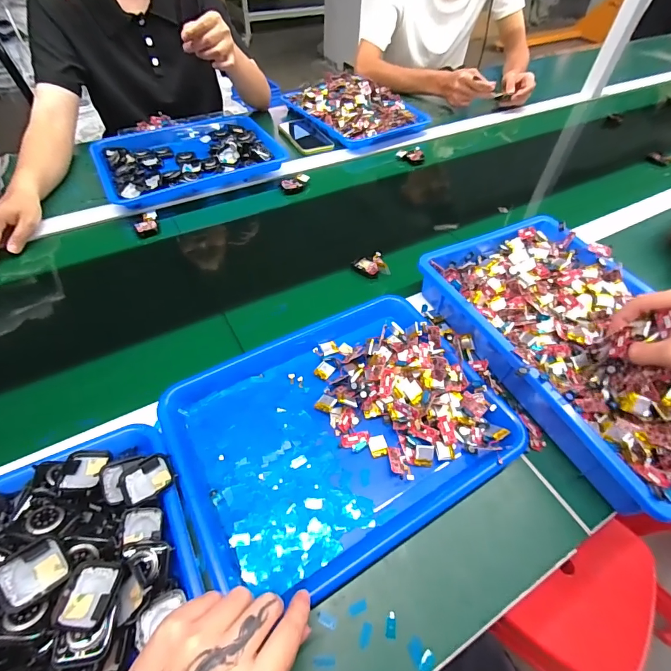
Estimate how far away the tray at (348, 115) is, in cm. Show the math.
Opposite edges: (284, 96), (430, 122)
Actual size ≈ 35.6 cm
Size in pixels = sqrt((430 - 284)^2 + (122 - 96)^2) = 148 px
Focal length ≈ 380 px
Distance from the camera = focal length * actual size / size in pixels = 380 * 35.6 / 148 = 91.4 cm
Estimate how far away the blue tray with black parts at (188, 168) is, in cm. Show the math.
Opposite edges: (103, 193), (279, 143)
Actual size ≈ 36.7 cm
Size in pixels = sqrt((279 - 103)^2 + (193 - 143)^2) = 183 px
Distance from the camera = focal length * actual size / size in pixels = 380 * 36.7 / 183 = 76.2 cm
